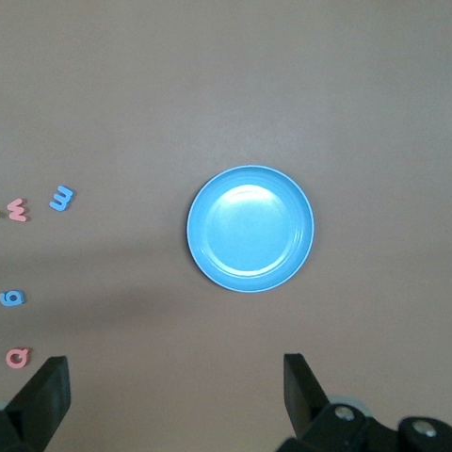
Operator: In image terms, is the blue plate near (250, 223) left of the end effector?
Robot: no
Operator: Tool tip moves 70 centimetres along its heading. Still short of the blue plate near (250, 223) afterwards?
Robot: no
